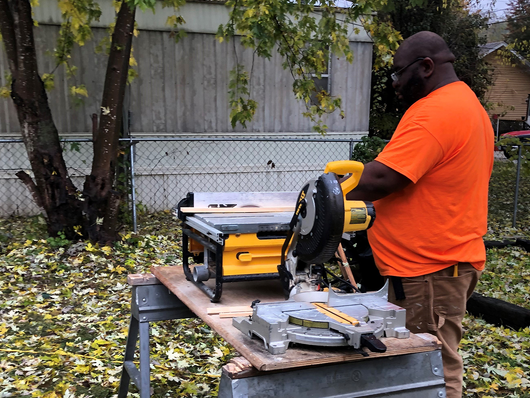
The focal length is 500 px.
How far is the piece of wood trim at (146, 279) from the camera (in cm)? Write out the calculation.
Edges: (127, 282), (159, 280)
Physical size ~ 18.9 cm
Size in the image = sqrt((159 - 127)**2 + (282 - 280)**2) = 32 px
Depth = focal length * physical size / size in the image = 500 * 18.9 / 32 = 295.3 cm
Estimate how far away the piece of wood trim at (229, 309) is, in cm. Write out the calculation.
Edges: (206, 310), (252, 308)
Physical size ~ 18.9 cm
Size in the image = sqrt((252 - 206)**2 + (310 - 308)**2) = 46 px
Depth = focal length * physical size / size in the image = 500 * 18.9 / 46 = 205.4 cm
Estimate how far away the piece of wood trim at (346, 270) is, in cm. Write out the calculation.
Edges: (337, 248), (354, 291)
Physical size ~ 29.0 cm
Size in the image = sqrt((354 - 337)**2 + (291 - 248)**2) = 46 px
Depth = focal length * physical size / size in the image = 500 * 29.0 / 46 = 315.2 cm
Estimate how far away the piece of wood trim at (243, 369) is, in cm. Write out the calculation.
Edges: (223, 373), (255, 368)
Physical size ~ 10.3 cm
Size in the image = sqrt((255 - 223)**2 + (373 - 368)**2) = 32 px
Depth = focal length * physical size / size in the image = 500 * 10.3 / 32 = 160.9 cm
